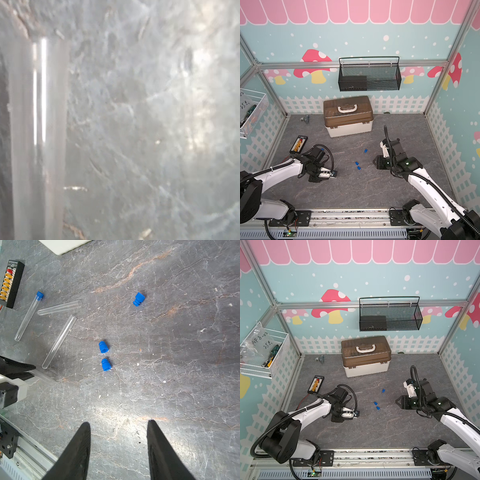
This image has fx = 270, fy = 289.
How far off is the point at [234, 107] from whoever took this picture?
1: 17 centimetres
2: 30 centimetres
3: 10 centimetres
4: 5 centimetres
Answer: 3: 10 centimetres
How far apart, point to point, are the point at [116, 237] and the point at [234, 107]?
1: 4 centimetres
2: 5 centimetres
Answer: 2: 5 centimetres
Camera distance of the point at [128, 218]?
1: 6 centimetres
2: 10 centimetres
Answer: 2: 10 centimetres
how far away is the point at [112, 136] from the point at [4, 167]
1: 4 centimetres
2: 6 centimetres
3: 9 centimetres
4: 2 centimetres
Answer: 1: 4 centimetres
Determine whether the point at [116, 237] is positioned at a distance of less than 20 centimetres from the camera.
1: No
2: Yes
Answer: 2: Yes
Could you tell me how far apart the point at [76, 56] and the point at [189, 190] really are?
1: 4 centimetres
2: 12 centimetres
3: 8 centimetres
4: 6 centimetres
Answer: 4: 6 centimetres
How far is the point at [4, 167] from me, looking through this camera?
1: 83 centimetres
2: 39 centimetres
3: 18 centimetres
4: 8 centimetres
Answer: 4: 8 centimetres
